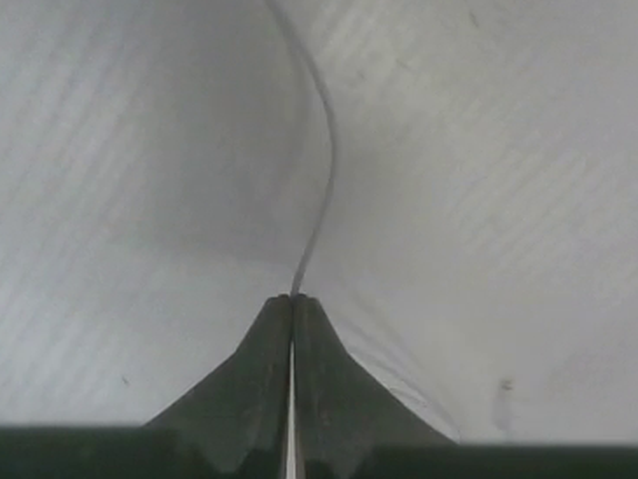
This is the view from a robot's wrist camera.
Prompt: The spot at pixel 469,247 is how far from the camera? Roughly is fine.
Response: Depth: 17 cm.

Prompt: I'd like the distance from the camera to the spot at pixel 228,331. Roughly is fine.
Response: Depth: 17 cm.

Prompt: Camera-to-spot at pixel 343,287 range? Roughly is fine.
Response: Somewhere near 17 cm.

Prompt: For this image, determine the depth of the spot at pixel 329,422. Roughly is fine.
Response: That's 8 cm.

Prompt: Is the spot at pixel 607,406 nearer the camera than the spot at pixel 21,187, or is it the reverse?
Response: Closer: the spot at pixel 21,187

Prompt: Estimate how far from the lens the spot at pixel 138,42 is. Roughly is fine.
Response: The spot at pixel 138,42 sits about 14 cm away.

